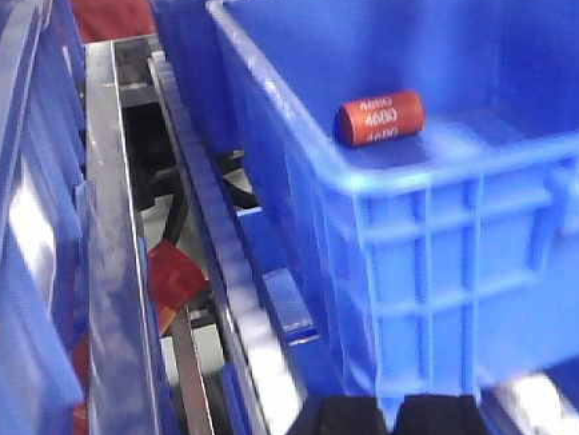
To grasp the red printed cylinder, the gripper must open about 4 cm.
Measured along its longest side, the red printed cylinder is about 9 cm.
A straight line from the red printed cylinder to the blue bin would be 37 cm long.
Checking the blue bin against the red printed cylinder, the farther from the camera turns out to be the red printed cylinder.
